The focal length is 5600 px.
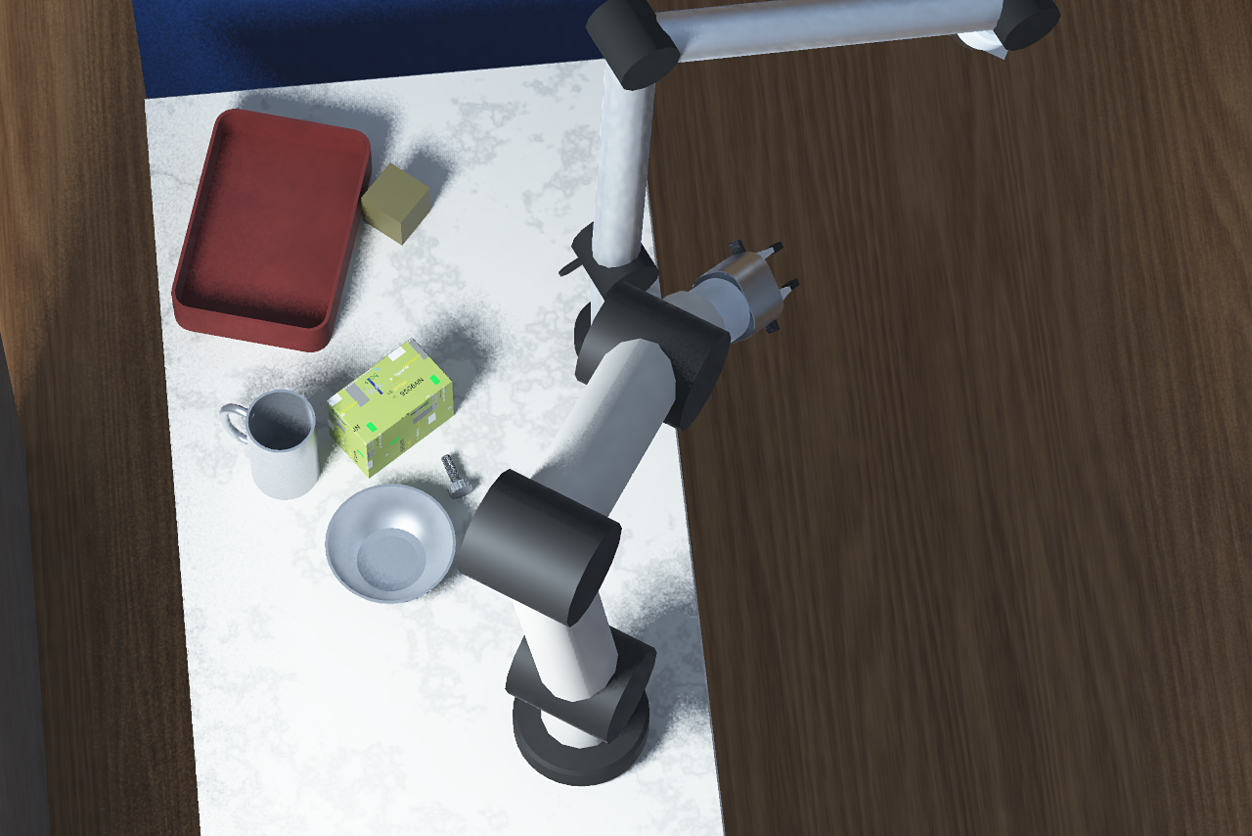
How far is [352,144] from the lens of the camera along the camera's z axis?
5798mm

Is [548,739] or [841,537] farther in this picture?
[841,537]

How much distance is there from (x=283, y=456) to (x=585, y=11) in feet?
2.777

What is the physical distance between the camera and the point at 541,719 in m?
5.511

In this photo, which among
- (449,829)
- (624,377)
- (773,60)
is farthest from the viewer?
(773,60)

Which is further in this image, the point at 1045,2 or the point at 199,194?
the point at 199,194

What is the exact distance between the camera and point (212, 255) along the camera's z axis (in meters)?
5.762

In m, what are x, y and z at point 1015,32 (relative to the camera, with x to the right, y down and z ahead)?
(0.366, -0.362, 5.266)

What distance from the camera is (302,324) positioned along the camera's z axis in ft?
18.797

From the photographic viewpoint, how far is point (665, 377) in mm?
5189

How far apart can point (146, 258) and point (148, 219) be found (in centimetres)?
5.3

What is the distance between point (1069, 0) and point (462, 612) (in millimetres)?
1617

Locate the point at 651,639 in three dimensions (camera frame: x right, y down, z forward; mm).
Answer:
(26, 221, 5586)

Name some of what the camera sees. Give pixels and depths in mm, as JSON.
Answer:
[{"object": "tray", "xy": [272, 230], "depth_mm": 5775}, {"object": "mug", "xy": [279, 442], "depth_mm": 5671}]

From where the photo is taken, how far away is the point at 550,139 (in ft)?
19.115

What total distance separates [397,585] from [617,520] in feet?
0.763

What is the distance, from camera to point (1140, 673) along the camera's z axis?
21.284ft

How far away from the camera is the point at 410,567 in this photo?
5.613 m
